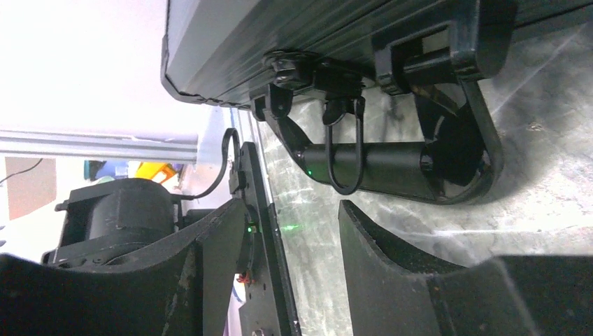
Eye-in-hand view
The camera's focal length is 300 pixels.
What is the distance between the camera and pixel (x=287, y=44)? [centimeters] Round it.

I'd estimate 11 centimeters.

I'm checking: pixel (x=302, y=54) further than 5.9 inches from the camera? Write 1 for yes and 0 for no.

0

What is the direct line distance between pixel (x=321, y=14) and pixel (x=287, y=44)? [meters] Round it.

0.03 meters or so.

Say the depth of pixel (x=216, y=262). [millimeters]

Estimated at 102 millimeters.

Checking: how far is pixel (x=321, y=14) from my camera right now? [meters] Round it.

Roughly 0.09 meters.

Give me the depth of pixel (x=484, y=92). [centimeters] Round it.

It's about 12 centimeters away.

